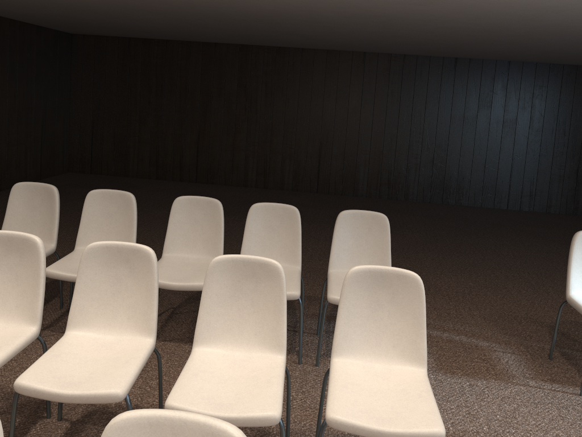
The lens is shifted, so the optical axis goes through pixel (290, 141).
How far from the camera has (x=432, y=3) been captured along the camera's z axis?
3.97 metres

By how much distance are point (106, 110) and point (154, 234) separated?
398 centimetres

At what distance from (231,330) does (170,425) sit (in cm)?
118

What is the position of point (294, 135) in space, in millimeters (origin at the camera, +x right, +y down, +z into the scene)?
(64, -99, 8569)

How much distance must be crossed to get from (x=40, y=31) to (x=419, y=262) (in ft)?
21.6

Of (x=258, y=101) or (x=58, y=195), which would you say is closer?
(x=58, y=195)

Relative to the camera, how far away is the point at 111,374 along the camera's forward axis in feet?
6.74

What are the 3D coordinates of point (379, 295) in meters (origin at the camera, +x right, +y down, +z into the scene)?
(0.41, 0.72, 2.34)

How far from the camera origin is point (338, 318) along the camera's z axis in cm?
230

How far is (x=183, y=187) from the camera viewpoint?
8328 millimetres

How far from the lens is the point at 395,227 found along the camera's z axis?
6633mm

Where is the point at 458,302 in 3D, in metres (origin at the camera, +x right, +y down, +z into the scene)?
(1.43, 1.38, 4.25)

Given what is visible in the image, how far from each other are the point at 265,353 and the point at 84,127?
759 centimetres

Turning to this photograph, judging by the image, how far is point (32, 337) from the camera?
2.33 metres

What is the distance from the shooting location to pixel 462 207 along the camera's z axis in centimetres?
828

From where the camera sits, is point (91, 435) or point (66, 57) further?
point (66, 57)

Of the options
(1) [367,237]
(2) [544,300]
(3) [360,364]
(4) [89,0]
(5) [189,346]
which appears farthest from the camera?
(4) [89,0]

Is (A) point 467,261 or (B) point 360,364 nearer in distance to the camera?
(B) point 360,364

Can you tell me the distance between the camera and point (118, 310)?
2.41 metres

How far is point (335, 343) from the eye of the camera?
7.51 feet

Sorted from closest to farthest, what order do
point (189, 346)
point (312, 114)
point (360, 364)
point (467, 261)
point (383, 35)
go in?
1. point (360, 364)
2. point (189, 346)
3. point (467, 261)
4. point (383, 35)
5. point (312, 114)

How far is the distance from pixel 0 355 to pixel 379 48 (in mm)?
6475

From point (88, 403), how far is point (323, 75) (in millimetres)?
6976
